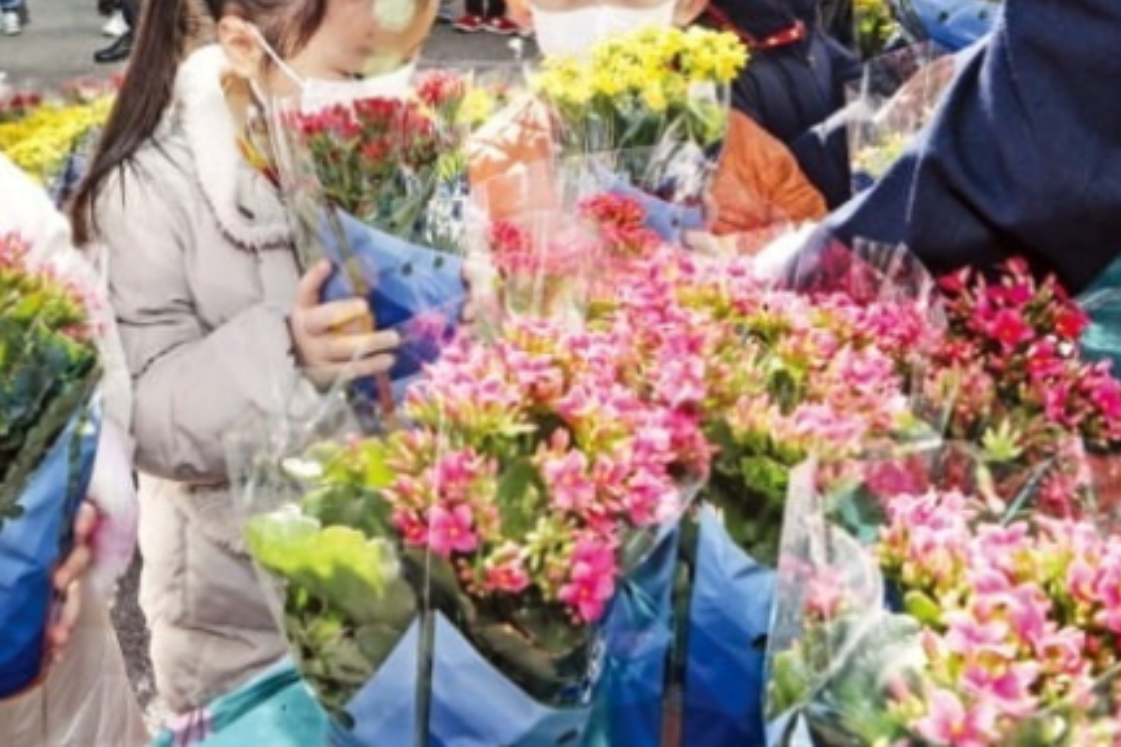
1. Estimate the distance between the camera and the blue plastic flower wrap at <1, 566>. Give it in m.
around 1.51 m
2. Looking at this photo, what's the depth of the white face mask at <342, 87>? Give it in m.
around 1.92 m
